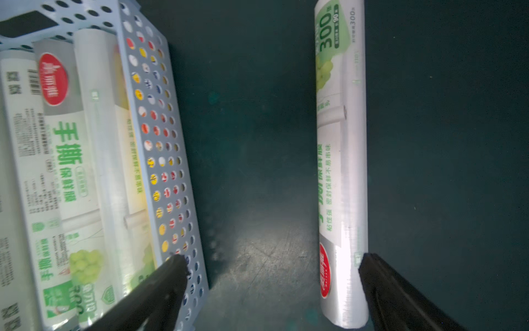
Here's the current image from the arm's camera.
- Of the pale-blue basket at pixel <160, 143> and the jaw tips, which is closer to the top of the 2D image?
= the pale-blue basket at pixel <160, 143>
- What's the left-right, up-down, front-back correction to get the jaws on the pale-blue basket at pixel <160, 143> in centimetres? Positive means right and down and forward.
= [-11.1, -2.0, 11.4]
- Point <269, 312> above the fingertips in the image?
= no
